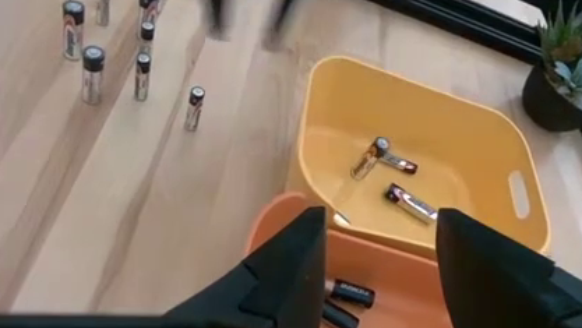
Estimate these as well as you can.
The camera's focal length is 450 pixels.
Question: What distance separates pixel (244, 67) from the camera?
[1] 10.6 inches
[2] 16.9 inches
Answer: 2

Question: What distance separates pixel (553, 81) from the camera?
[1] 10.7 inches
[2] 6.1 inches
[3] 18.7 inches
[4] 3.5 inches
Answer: 3

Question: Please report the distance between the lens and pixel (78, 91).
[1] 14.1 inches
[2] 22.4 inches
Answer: 1

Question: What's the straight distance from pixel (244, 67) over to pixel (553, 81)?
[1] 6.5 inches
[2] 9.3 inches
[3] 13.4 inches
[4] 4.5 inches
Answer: 3

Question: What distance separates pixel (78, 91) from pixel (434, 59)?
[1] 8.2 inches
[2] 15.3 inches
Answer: 2

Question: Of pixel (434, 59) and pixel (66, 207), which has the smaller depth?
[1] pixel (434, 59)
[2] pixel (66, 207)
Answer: 2

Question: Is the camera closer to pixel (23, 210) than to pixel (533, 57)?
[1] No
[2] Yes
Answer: 2

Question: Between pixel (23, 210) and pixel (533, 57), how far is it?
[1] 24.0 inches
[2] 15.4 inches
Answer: 1

